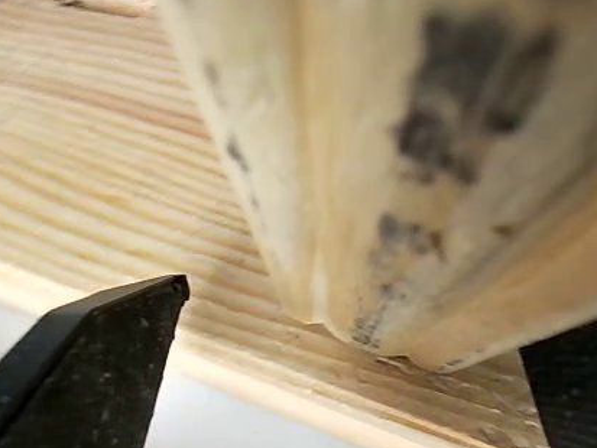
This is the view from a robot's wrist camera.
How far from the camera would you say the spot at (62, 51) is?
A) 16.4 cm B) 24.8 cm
A)
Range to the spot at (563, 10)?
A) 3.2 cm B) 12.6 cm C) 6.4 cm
A)
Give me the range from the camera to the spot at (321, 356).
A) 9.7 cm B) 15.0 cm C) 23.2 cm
A)
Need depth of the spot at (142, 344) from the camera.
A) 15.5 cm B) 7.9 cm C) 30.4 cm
B)
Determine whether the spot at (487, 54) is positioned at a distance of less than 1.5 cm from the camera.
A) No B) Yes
A)
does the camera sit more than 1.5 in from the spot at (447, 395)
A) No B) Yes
B)
